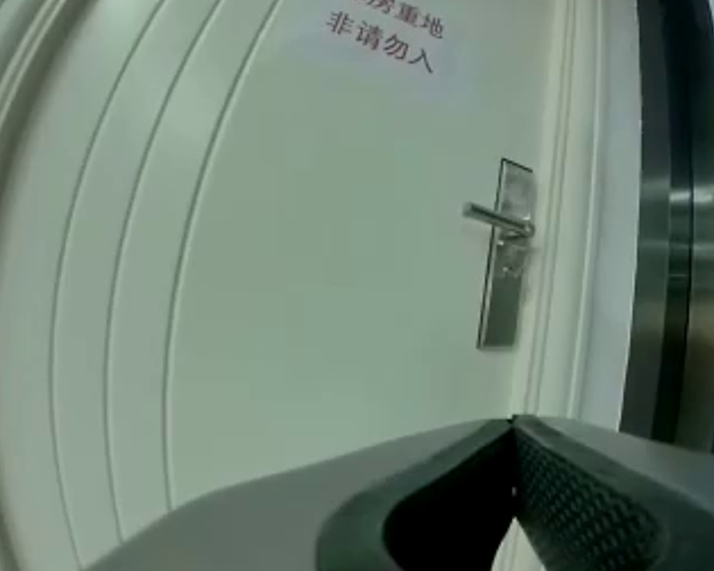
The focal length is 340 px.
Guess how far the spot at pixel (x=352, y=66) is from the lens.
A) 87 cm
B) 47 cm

B

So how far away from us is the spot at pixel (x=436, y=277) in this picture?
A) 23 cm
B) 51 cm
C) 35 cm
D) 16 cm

B

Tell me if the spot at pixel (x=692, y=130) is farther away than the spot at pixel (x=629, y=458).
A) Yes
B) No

A

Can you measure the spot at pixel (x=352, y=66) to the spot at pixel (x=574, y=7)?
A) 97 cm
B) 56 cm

B

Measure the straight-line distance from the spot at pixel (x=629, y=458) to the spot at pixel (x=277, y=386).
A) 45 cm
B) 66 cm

A

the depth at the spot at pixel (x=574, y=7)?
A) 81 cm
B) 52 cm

B

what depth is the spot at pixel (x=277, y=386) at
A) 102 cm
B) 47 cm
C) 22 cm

B

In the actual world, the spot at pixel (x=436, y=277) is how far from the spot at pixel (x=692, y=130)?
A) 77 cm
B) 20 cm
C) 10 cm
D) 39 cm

A

